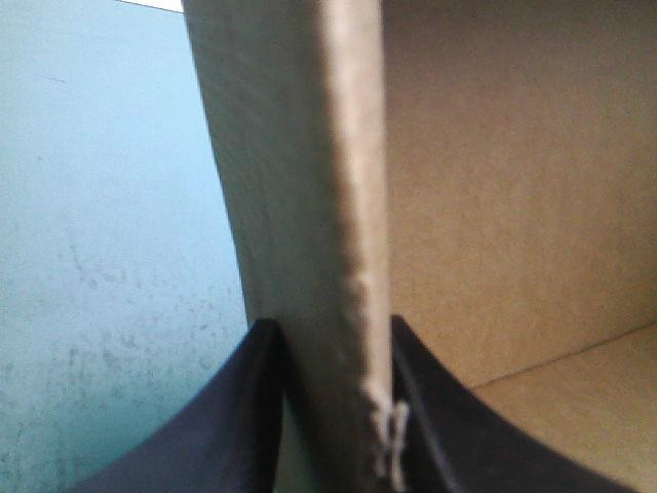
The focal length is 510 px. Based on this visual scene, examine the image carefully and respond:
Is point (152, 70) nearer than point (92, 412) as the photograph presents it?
No

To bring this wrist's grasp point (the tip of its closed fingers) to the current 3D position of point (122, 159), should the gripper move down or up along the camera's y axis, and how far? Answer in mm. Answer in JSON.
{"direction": "up", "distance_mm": 80}

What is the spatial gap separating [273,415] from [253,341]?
15 millimetres

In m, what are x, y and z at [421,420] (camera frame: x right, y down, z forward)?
(0.014, 0.029, 0.075)

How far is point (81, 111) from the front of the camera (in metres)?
0.402

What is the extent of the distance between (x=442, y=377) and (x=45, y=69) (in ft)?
1.400

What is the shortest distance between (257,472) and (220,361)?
284mm

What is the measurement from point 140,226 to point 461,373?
0.831 feet

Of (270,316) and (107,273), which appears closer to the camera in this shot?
(270,316)

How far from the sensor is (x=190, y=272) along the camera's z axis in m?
0.376

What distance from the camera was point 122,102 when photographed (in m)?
0.426

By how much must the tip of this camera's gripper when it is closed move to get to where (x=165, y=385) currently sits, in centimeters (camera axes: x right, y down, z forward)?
(-10.3, 7.4, 20.7)

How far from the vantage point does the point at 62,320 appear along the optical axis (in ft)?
1.045

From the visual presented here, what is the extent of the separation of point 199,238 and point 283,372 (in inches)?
11.51

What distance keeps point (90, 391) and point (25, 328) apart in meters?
0.055

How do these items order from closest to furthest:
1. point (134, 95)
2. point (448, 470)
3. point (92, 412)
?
point (448, 470)
point (92, 412)
point (134, 95)

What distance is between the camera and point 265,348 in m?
0.099

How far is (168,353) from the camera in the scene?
33.8 cm

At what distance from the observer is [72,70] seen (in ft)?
1.373

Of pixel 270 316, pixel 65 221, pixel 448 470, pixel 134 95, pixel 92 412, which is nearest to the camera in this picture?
pixel 448 470

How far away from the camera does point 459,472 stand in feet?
0.201

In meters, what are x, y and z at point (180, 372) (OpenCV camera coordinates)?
(-0.095, 0.099, 0.335)

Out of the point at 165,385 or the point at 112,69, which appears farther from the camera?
the point at 112,69

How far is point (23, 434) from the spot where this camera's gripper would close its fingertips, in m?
0.245

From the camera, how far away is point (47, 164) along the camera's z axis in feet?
1.203

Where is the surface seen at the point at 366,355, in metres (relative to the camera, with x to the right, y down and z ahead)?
(0.007, 0.023, 0.085)

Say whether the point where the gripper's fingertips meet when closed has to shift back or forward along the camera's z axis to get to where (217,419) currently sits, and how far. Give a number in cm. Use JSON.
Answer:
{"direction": "back", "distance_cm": 4.4}
